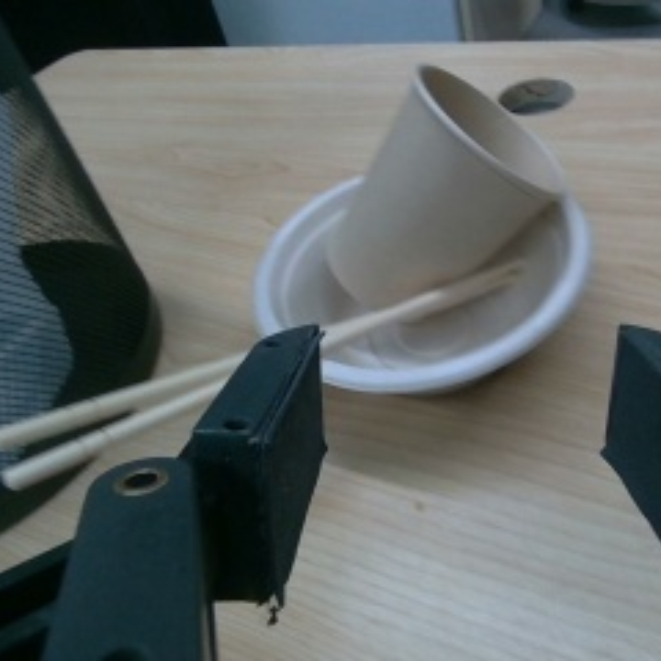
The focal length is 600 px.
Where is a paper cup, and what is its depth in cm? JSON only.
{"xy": [442, 177], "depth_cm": 21.4}
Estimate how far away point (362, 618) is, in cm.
19.5
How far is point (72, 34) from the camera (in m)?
1.411
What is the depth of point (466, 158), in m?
0.207
